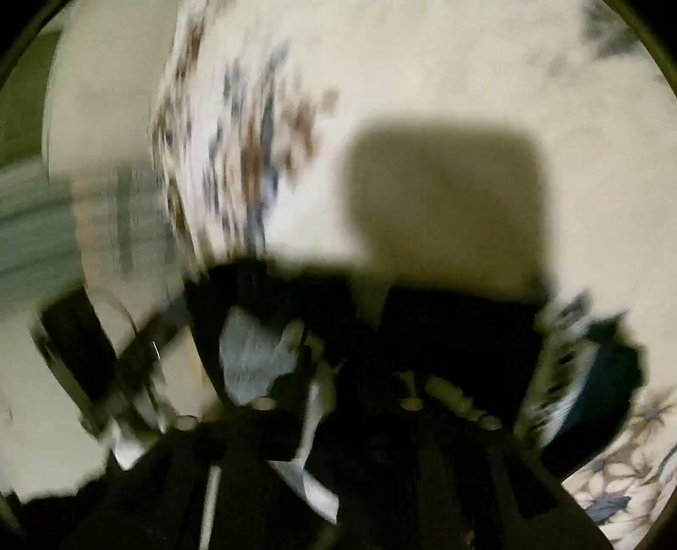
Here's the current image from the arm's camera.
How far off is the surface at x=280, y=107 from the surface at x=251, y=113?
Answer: 2 inches
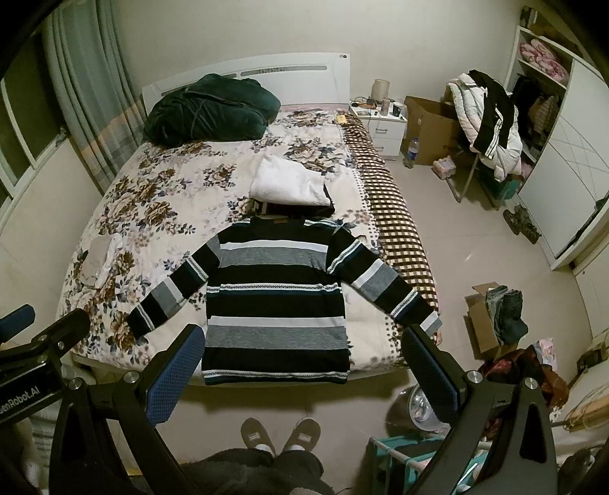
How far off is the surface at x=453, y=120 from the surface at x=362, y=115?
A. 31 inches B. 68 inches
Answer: A.
